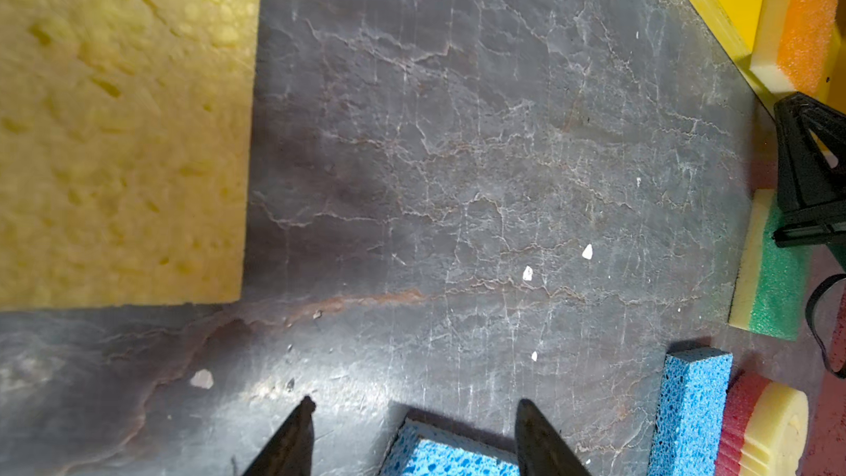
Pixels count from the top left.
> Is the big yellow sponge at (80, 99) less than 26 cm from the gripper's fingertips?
Yes.
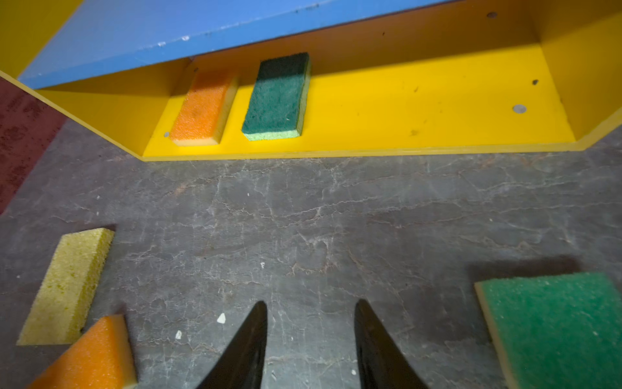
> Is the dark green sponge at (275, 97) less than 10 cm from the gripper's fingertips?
No.
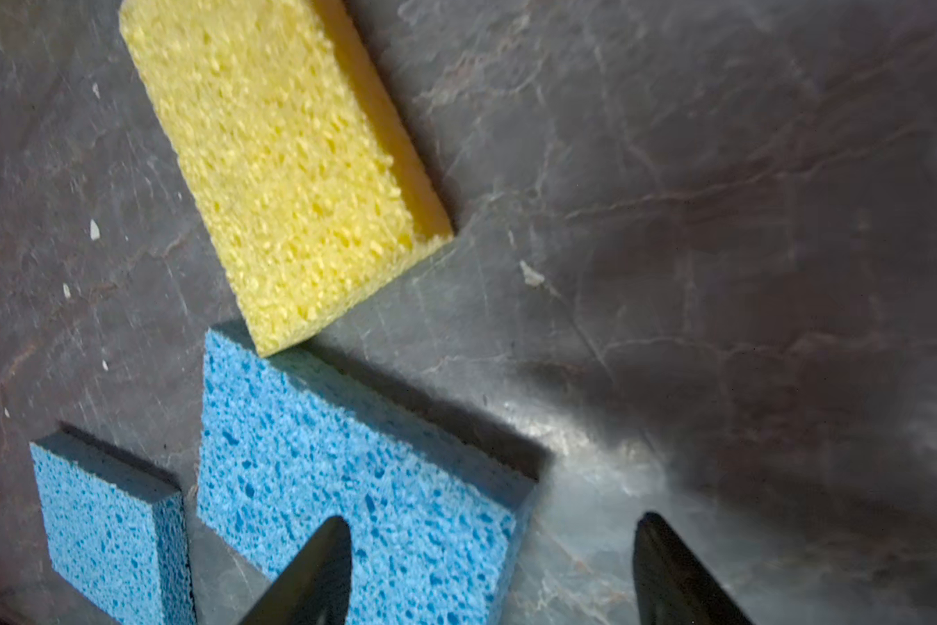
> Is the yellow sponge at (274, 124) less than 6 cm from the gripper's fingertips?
No.
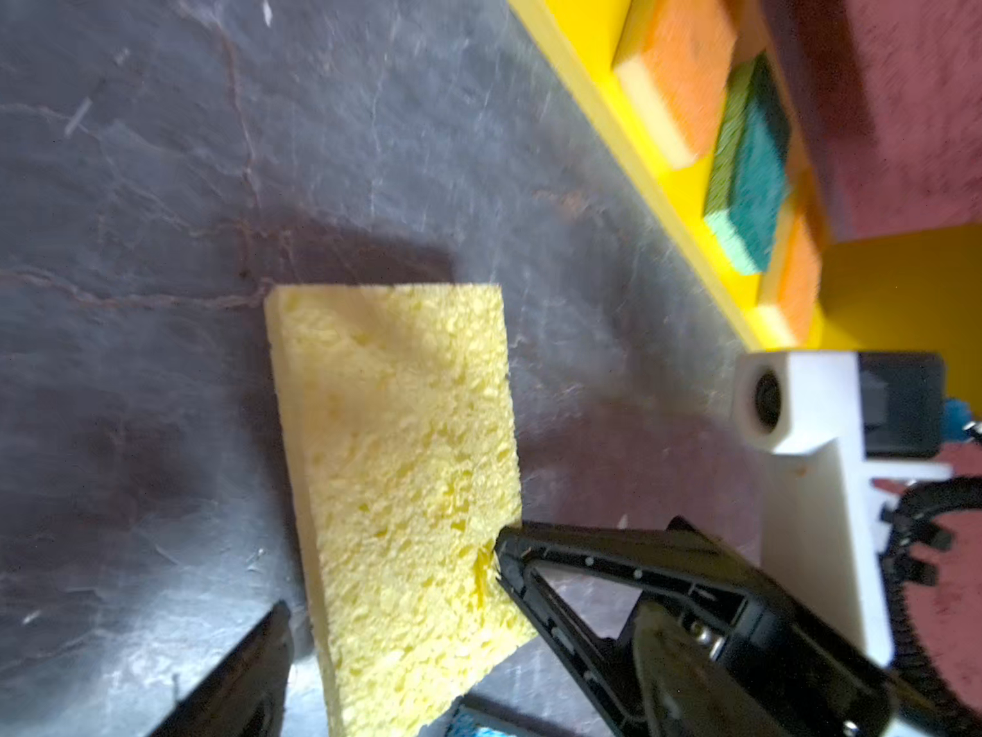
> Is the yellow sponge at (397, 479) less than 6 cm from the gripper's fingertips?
Yes.
